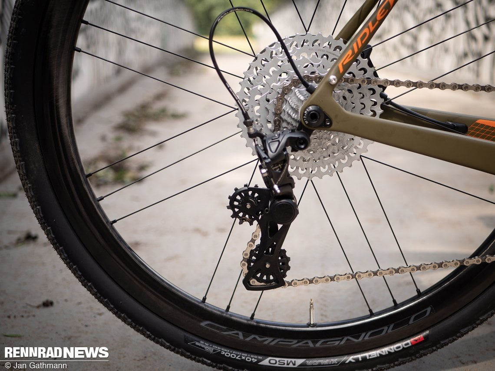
How far from the camera would you say the rear derailleur is?
(1) 0.785m
(2) 0.454m
(3) 0.263m
(4) 0.152m
Answer:
1
What's the distance to the spoke at pixel (155, 47) from the camera position?
(1) 1.217m
(2) 0.845m
(3) 0.407m
(4) 0.587m
Answer:
2
Which one's nearer, the spot at pixel (51, 314) or the largest sprocket?
(1) the spot at pixel (51, 314)
(2) the largest sprocket
Answer:
2
camera to the spot at pixel (82, 262) distance pls
(1) 1.413m
(2) 0.823m
(3) 0.279m
(4) 0.479m
Answer:
2
The black cable housing at pixel (279, 40) closer than 0.41m to the lens?
(1) Yes
(2) No
Answer:
2
how far apart the black cable housing at pixel (279, 40) and the spoke at pixel (155, 47)
(1) 0.330m
(2) 0.157m
Answer:
2
Work out how far the rear derailleur at pixel (270, 207) is from the largest sprocket at pixel (311, 65).
(1) 0.027m
(2) 0.050m
(3) 0.173m
(4) 0.093m
Answer:
3
Quick one: depth of the spot at pixel (24, 78)?
(1) 0.499m
(2) 1.211m
(3) 0.320m
(4) 0.777m
Answer:
4
